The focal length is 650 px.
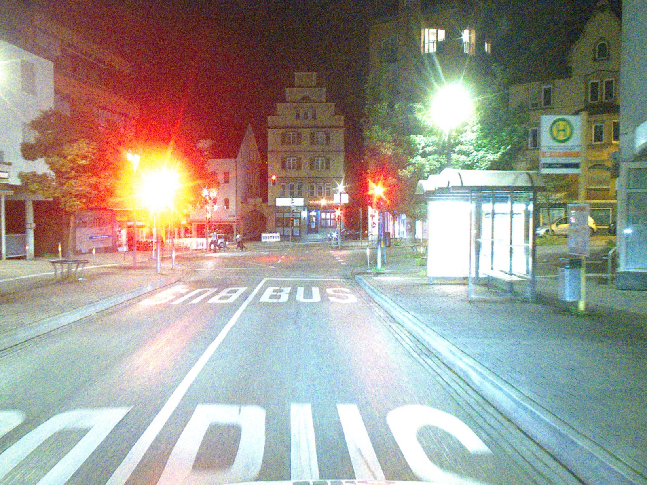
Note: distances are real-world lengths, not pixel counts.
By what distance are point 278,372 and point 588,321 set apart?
571cm

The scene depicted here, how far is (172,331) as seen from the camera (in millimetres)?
10369

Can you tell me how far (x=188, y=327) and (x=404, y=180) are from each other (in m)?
12.3

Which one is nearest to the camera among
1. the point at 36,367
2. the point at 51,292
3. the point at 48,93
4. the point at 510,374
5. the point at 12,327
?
the point at 510,374

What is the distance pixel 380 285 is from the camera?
665 inches

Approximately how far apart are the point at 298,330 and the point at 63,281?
11.8 metres

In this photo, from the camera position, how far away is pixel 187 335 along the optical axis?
9.90 m

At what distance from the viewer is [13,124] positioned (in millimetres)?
30795

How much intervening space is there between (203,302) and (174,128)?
38676 mm

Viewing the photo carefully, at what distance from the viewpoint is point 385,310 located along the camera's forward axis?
44.3 ft

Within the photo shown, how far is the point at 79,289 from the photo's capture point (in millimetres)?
16661

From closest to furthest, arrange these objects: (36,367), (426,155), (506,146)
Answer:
(36,367)
(506,146)
(426,155)

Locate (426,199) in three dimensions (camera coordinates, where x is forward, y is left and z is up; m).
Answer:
(18.25, -2.88, 1.16)

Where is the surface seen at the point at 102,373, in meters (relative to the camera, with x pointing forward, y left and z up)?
(7.29, 2.48, -1.40)

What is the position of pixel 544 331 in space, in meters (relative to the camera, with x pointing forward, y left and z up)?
(9.42, -3.17, -1.21)

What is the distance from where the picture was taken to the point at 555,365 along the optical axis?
691 centimetres

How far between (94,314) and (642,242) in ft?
42.8

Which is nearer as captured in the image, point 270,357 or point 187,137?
point 270,357

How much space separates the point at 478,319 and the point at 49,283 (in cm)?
1319

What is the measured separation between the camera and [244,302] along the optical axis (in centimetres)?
1455

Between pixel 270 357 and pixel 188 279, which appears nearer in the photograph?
pixel 270 357

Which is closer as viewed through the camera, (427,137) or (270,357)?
(270,357)

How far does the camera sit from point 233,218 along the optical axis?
79.6 meters
